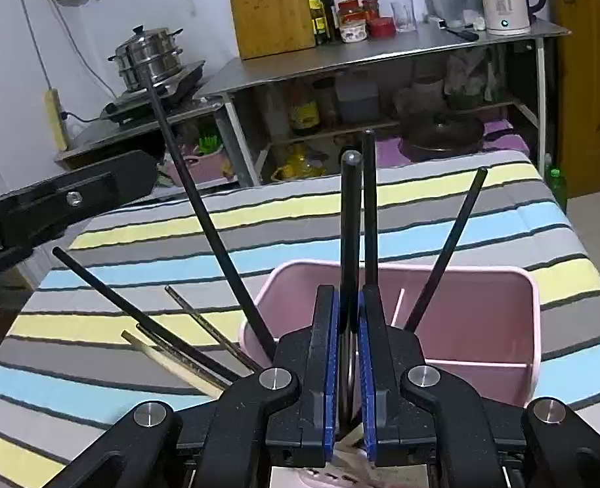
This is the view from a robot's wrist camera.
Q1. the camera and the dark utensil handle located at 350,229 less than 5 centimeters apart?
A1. Nope

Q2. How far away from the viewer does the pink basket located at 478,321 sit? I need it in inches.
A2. About 8.2 inches

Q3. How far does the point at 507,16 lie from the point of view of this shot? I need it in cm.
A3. About 91.6 centimeters

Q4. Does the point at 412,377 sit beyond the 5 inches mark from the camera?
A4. Nope

